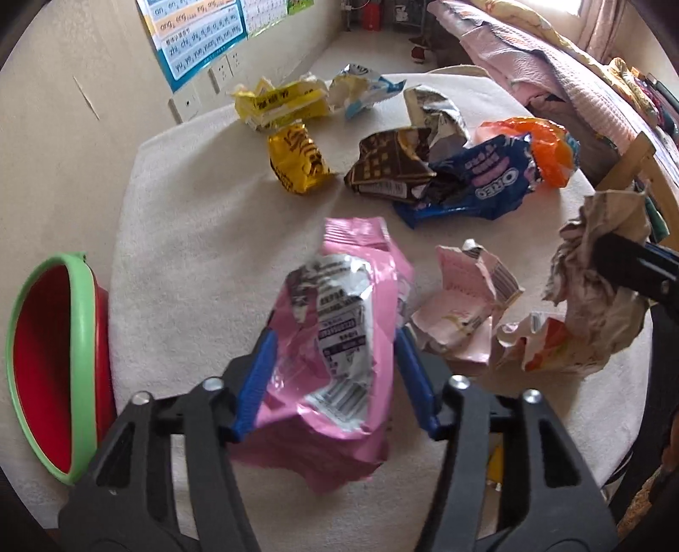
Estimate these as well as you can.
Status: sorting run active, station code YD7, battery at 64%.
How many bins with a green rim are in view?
There is one bin with a green rim.
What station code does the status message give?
The station code is YD7.
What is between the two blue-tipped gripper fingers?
A pink and silver wrapper is between the gripper fingers.
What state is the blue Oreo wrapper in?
Crumpled
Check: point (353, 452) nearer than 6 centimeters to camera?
no
